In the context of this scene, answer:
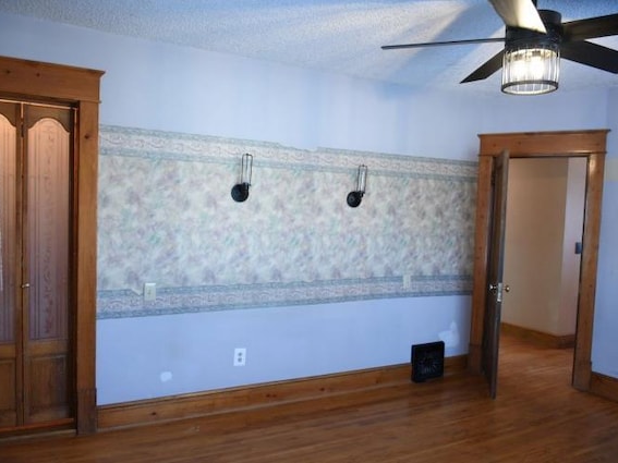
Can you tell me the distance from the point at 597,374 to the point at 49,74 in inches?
170

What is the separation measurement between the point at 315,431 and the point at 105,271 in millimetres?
1618

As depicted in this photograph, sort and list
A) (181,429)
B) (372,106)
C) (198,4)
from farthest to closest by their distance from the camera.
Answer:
1. (372,106)
2. (181,429)
3. (198,4)

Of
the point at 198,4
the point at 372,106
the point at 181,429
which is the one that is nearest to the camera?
the point at 198,4

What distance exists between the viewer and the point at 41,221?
9.34ft

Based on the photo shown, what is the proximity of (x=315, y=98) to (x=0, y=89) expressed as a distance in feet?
6.32

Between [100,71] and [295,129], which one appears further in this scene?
[295,129]

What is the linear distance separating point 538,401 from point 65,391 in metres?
3.26

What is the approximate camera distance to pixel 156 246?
9.86ft

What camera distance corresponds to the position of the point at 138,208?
294cm

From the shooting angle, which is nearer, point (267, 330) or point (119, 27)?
point (119, 27)

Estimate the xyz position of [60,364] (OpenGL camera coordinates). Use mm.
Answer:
(-1497, -801, -2940)

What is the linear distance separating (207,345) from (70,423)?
90 centimetres

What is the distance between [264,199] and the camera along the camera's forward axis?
3.33 m

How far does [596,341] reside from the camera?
390cm

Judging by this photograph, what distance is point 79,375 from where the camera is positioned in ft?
9.27

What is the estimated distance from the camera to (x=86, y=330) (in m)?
2.83

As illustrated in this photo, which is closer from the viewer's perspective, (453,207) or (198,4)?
(198,4)

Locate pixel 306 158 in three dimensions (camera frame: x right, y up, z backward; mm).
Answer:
(-16, 512, -3474)

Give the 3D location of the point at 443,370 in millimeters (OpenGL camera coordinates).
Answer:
(1117, -1164, -4162)

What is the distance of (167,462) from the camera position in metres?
2.62

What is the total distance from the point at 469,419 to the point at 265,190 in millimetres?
2055

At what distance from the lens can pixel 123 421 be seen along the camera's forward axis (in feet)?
9.74
